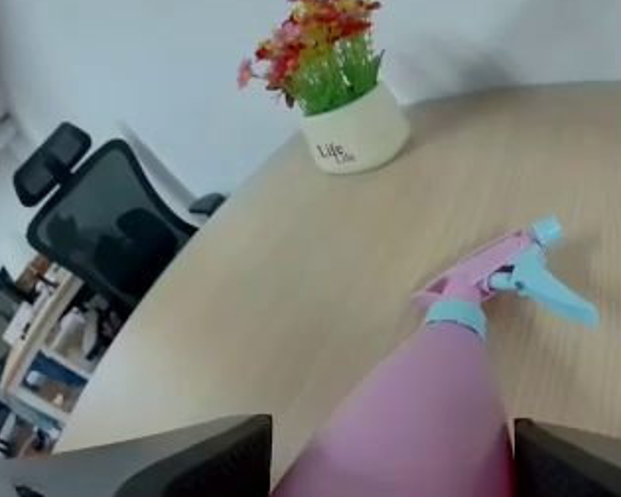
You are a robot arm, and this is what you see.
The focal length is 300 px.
Operator: What's the z-distance of the point at 336,326 from the camera? (in millimetres)
Robot: 224 mm.
Operator: I want to know how far the point at 604,247 is from the camera. (in millimetres)
Robot: 136 mm.
Operator: Checking: how far is the point at 365,180 from my camera right now? (in millimetres)
Robot: 354 mm.
